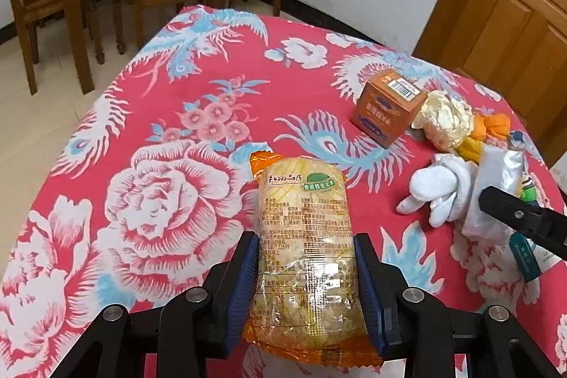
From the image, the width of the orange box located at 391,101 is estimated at 4.8 centimeters.
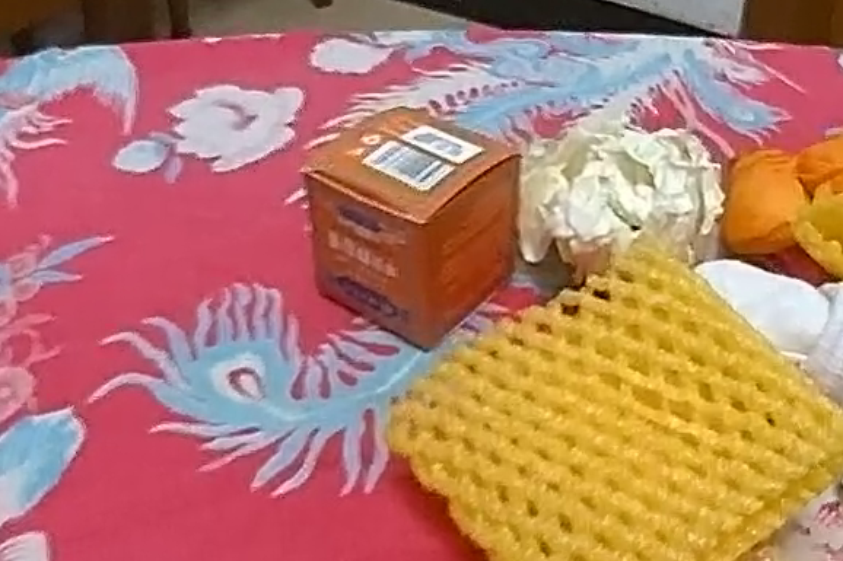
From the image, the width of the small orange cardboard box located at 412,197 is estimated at 5.9 centimeters.
